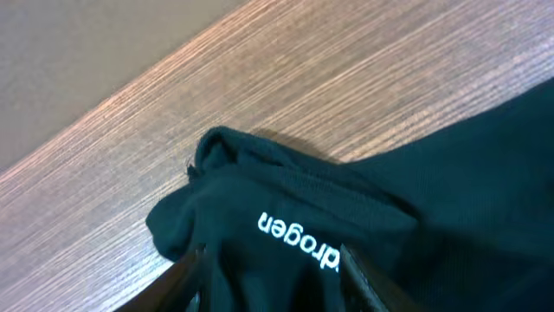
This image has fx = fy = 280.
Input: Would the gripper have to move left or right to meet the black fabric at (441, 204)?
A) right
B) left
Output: A) right
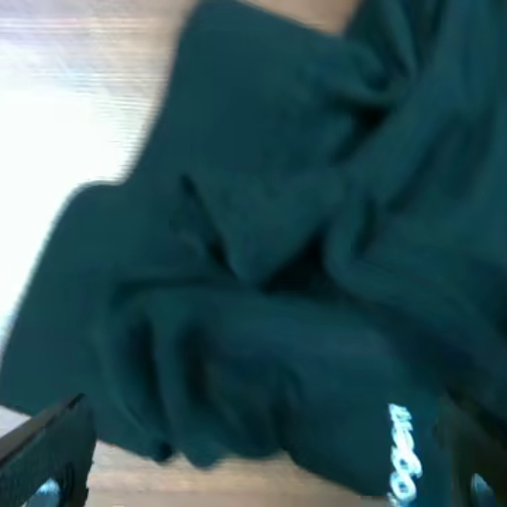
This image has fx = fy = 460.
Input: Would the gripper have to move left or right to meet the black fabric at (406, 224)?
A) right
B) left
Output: A) right
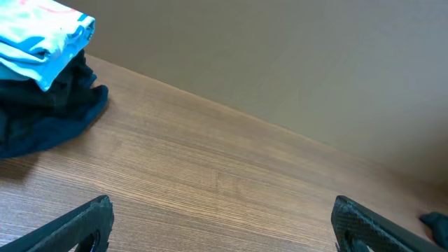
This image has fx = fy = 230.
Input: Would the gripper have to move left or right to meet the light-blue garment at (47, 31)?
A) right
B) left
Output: B) left
